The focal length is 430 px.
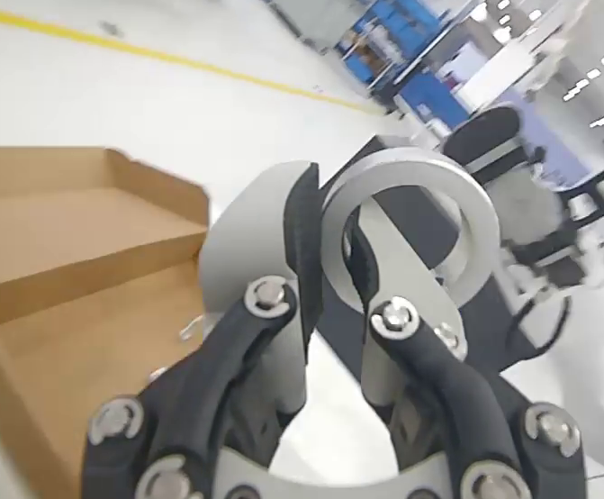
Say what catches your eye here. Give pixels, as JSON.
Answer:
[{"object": "metal ring", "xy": [411, 220]}]

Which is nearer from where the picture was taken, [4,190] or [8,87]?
[4,190]

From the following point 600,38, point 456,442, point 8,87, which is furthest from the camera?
point 600,38

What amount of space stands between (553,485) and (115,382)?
47.4cm

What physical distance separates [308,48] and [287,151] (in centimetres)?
337.4

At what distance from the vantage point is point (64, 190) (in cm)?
62.8

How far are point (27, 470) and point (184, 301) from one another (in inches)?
10.57

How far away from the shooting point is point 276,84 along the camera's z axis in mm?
3996

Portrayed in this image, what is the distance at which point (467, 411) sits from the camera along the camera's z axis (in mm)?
73

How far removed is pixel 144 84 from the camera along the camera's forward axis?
2.35 m

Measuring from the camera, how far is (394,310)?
0.09 metres

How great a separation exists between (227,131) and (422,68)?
401.4cm

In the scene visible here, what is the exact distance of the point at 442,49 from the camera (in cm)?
558.7

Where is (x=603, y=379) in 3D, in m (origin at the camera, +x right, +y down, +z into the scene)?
(0.355, 0.155, 0.490)

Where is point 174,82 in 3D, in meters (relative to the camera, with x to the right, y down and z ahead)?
(-0.792, -1.027, 2.613)

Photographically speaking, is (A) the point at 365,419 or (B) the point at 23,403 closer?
(B) the point at 23,403

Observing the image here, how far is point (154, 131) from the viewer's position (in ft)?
7.02

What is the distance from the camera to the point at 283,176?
0.389 ft
